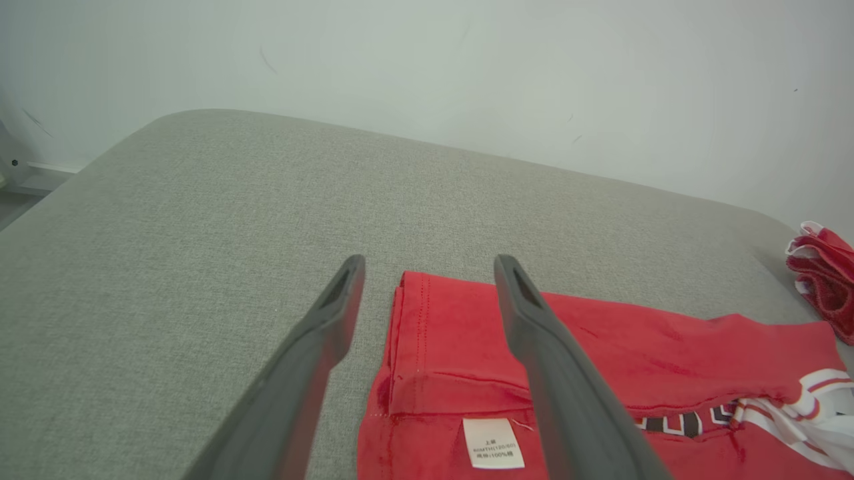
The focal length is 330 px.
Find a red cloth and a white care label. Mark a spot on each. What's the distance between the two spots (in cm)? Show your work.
Red cloth: at (680, 364), depth ≈ 22.4 cm
White care label: at (490, 439), depth ≈ 16.1 cm
Gap in the image plane ≈ 15.1 cm
Depth gap = 22.4 - 16.1 = 6.3 cm
Total distance = sqrt(gap in the image plane^2 + depth gap^2) = sqrt(15.1^2 + 6.3^2) = 16.4 cm
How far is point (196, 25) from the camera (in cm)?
48.3
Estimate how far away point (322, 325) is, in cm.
8.0
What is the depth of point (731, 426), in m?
0.206
